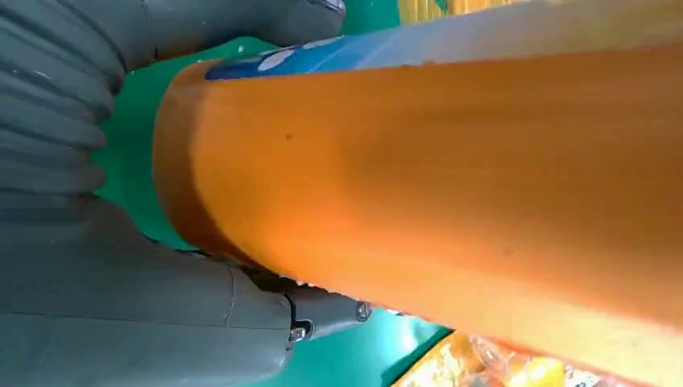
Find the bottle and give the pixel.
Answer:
(451,185)

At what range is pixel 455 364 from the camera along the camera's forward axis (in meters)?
0.38
